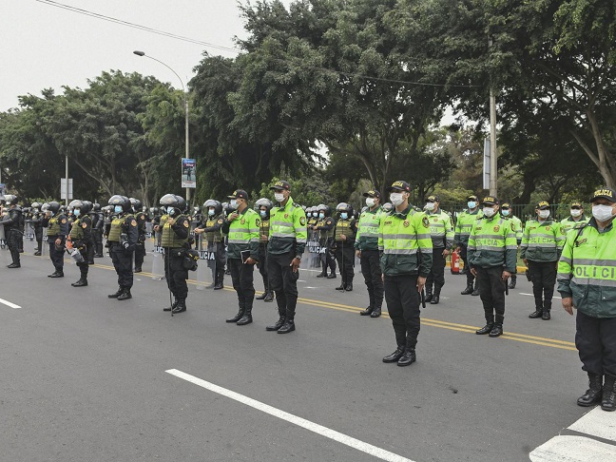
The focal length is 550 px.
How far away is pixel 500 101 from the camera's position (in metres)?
24.8

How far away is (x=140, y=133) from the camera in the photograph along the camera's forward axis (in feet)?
132

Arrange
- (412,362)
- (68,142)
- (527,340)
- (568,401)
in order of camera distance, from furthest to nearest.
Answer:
(68,142), (527,340), (412,362), (568,401)

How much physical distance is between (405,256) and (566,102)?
827 inches

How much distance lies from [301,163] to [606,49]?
54.8 ft

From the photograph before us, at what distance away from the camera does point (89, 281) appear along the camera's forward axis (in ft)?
42.6

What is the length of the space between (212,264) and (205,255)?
37 cm

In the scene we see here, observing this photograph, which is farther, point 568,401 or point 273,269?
point 273,269

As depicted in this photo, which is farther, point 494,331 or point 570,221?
point 570,221

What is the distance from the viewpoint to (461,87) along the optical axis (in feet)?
71.1

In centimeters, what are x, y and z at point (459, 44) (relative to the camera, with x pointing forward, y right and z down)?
(1992, 555, -683)

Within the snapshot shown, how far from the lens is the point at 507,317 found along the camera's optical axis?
8871 millimetres

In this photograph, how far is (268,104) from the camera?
78.0 feet

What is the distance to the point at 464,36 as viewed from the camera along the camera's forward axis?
2020 cm

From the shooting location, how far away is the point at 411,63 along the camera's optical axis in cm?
2188

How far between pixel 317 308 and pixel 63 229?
8940 millimetres

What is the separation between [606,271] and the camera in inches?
185

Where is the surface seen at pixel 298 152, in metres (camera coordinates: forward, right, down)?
(31.03, -0.56, -4.43)

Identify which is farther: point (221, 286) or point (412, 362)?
point (221, 286)

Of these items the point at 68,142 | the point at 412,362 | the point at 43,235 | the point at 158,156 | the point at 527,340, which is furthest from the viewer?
the point at 68,142

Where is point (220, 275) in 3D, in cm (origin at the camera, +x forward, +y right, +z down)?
(1227, -196, 99)

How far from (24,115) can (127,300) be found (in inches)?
1577

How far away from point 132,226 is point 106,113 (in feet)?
101
